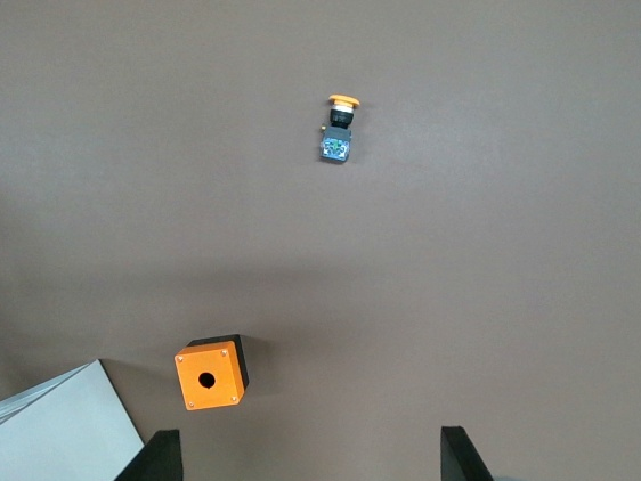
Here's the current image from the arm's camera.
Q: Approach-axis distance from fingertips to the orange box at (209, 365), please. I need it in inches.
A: Approx. 15.8 in
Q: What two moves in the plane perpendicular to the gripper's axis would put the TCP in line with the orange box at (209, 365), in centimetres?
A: Left: 15.6 cm / down: 10.4 cm
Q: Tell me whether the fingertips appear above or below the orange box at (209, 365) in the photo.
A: Below
